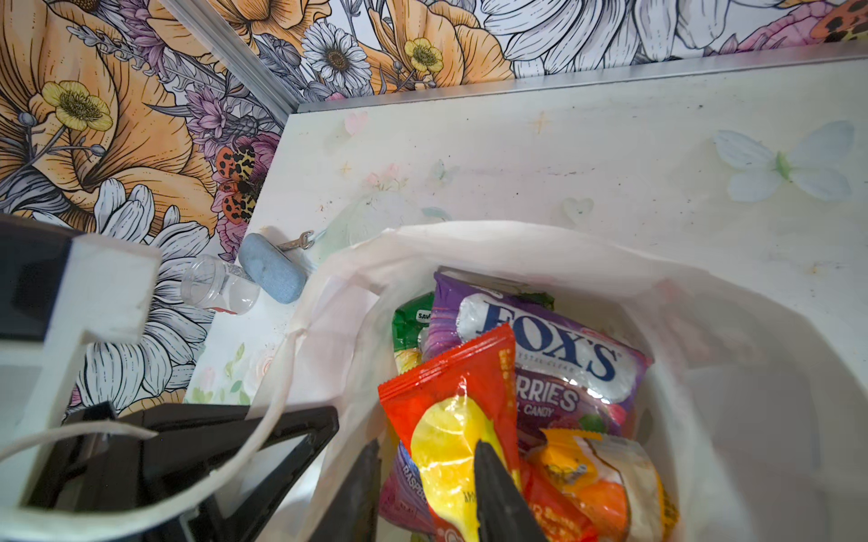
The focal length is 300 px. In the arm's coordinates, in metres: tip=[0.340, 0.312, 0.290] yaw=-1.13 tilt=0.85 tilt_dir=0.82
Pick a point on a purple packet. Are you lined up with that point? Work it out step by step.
Purple packet: pixel (580, 373)
Going straight down, the gripper lands at: (465, 438)
Error right in the image: about 0.054 m
Error up in the image: about 0.027 m
Image right, in the arm's axes = (cos(yaw), sin(yaw)) = (cos(-1.13), sin(-1.13)) = (0.427, -0.904)
Image up, in the arm's axes = (-sin(yaw), cos(yaw)) = (0.904, 0.427)
Move = error right * image right + error up * image up = 0.054 * (0.427, -0.904) + 0.027 * (0.904, 0.427) = (0.047, -0.037) m
New position = tip + move = (0.340, 0.312) + (0.047, -0.037) = (0.387, 0.275) m
Length of the move = sqrt(0.047^2 + (-0.037)^2) = 0.060 m
Lined up (within 0.02 m)? 0.060 >= 0.02, so no
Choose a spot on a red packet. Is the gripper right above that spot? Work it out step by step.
Red packet: pixel (450, 401)
Going straight down, the gripper lands at: (465, 438)
Error right in the image: about -0.007 m
Error up in the image: about 0.015 m
Image right, in the arm's axes = (cos(yaw), sin(yaw)) = (cos(-1.13), sin(-1.13)) = (0.427, -0.904)
Image up, in the arm's axes = (-sin(yaw), cos(yaw)) = (0.904, 0.427)
Move = error right * image right + error up * image up = -0.007 * (0.427, -0.904) + 0.015 * (0.904, 0.427) = (0.011, 0.013) m
New position = tip + move = (0.340, 0.312) + (0.011, 0.013) = (0.351, 0.325) m
Length of the move = sqrt(0.011^2 + 0.013^2) = 0.017 m
Lined up (within 0.02 m)? 0.017 < 0.02, so yes
